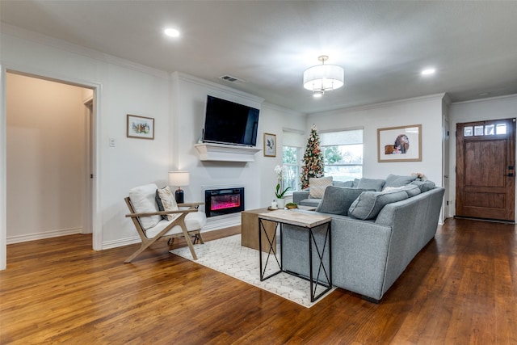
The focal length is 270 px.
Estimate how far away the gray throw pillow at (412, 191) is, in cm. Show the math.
Edges: (406, 193), (418, 187)
True size ≈ 14.8 cm
Apparent size = √((418 − 406)² + (193 − 187)²) = 13 px
Distance = focal length × true size ÷ apparent size = 270 × 14.8 ÷ 13 = 307.4 cm
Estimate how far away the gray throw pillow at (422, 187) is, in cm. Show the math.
Edges: (410, 183), (435, 184)
True size ≈ 32.7 cm
Apparent size = √((435 − 410)² + (184 − 183)²) = 25 px
Distance = focal length × true size ÷ apparent size = 270 × 32.7 ÷ 25 = 353.2 cm
